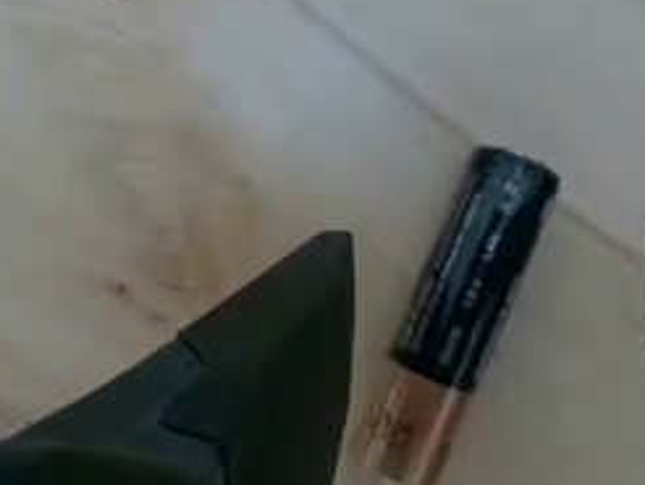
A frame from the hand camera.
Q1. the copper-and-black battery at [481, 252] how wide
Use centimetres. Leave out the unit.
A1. 1.3

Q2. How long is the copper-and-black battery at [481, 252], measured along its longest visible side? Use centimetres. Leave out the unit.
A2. 5.0

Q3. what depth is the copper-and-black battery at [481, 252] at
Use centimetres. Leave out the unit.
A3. 12.2

